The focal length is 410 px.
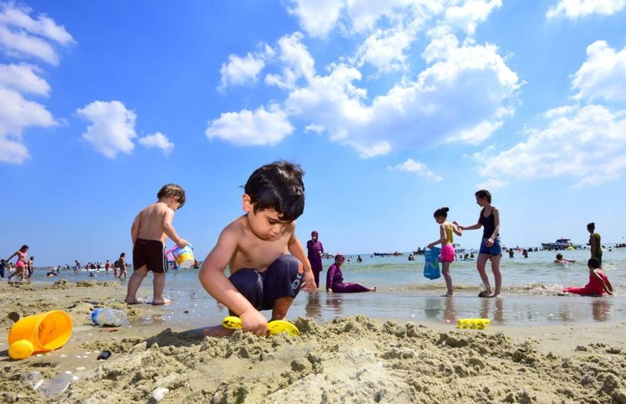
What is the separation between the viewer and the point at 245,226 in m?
2.70

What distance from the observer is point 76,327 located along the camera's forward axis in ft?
11.4

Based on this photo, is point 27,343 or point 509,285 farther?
point 509,285

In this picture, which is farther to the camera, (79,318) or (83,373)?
(79,318)

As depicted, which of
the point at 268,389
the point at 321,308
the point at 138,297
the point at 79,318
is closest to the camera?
the point at 268,389

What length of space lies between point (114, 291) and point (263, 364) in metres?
8.95

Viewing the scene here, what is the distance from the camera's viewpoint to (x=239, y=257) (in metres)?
2.86

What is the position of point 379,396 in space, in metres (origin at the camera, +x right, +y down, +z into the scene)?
(0.22, 0.63, 1.33)

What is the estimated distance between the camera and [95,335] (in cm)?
318

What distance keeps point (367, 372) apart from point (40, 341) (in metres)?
2.31

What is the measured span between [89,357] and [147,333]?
2.38ft

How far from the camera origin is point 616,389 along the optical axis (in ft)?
4.96

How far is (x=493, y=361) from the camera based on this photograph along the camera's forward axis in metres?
1.81

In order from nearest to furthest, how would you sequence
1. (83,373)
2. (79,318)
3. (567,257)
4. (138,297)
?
(83,373)
(79,318)
(138,297)
(567,257)

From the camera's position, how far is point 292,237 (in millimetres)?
3107

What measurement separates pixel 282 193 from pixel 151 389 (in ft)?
3.99

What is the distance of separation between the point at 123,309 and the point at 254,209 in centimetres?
298

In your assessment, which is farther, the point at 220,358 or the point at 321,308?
the point at 321,308

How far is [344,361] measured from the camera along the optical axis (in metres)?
1.60

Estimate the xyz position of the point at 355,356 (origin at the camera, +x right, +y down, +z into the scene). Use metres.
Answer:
(0.17, 0.62, 1.64)

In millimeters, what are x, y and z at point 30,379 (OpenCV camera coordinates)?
(-1464, 921, 2129)

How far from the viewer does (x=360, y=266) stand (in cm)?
3039

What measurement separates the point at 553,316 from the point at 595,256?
646cm
